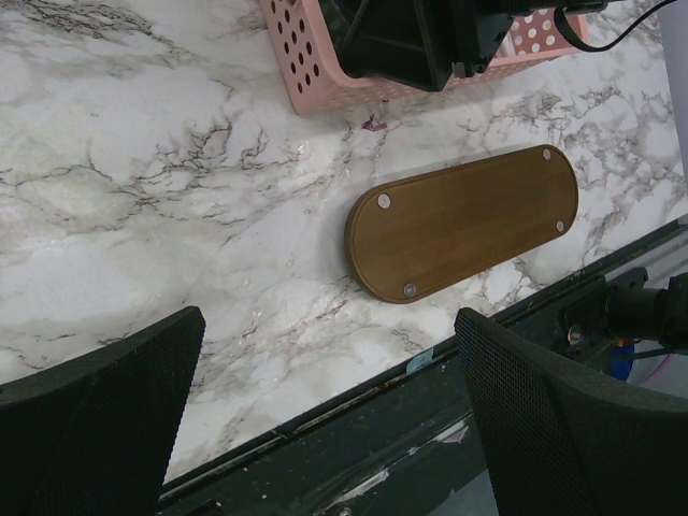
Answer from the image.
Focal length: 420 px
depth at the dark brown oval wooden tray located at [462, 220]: 38.2 cm
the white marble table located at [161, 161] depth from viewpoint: 28.1 cm
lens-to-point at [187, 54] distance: 29.1 cm
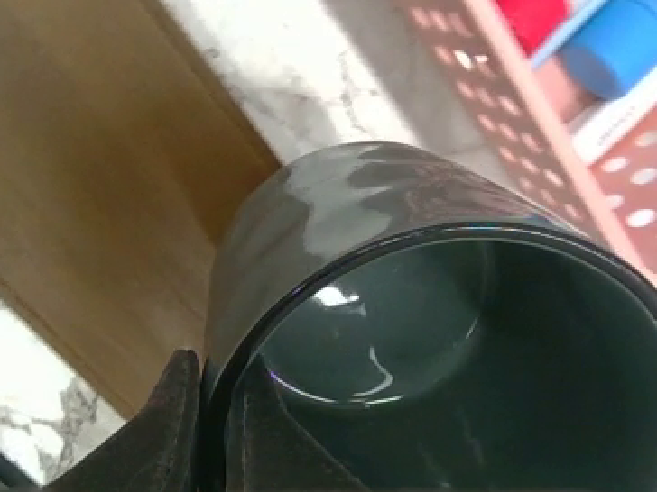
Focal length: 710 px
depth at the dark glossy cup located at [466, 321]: 20.2 cm
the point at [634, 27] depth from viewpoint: 25.1 cm
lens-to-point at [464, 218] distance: 11.4 cm
